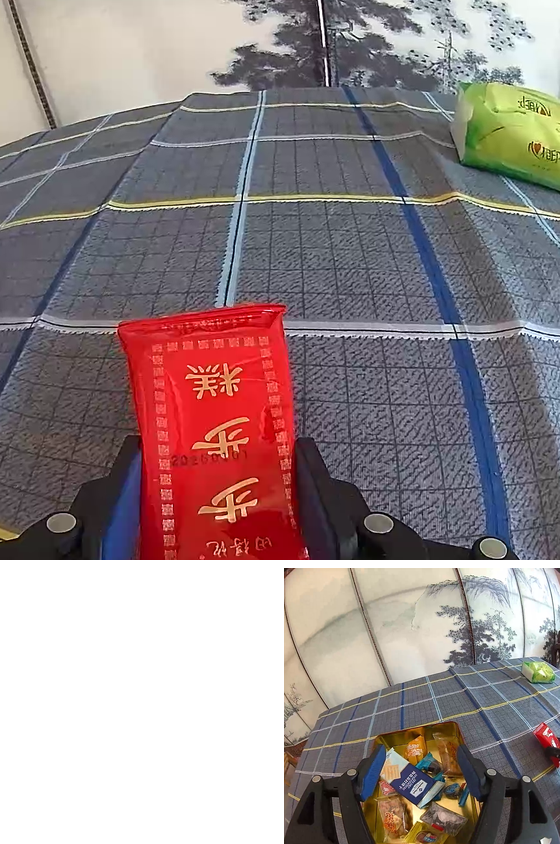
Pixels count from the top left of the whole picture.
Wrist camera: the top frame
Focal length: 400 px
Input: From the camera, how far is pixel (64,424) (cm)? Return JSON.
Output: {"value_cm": 14}
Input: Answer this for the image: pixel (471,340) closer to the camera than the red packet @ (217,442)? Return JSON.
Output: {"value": false}
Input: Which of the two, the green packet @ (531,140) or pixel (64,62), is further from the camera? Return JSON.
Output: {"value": "pixel (64,62)"}
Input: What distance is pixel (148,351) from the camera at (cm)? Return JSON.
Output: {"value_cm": 13}
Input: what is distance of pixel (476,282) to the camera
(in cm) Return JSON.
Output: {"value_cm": 19}
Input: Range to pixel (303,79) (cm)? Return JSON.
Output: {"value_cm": 59}
